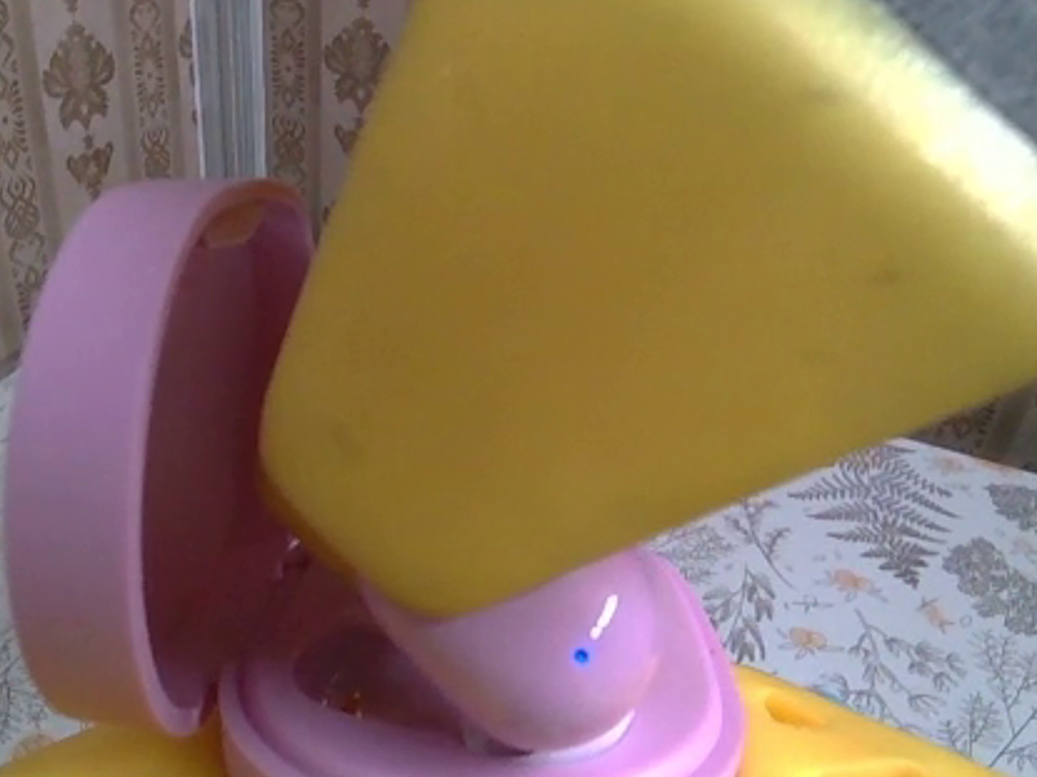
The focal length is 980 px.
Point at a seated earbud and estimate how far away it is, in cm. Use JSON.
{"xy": [545, 668], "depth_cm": 5.6}
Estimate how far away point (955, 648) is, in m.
0.483
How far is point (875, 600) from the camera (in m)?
0.508
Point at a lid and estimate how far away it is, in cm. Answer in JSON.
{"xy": [158, 341], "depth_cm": 5.5}
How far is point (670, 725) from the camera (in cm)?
6.5
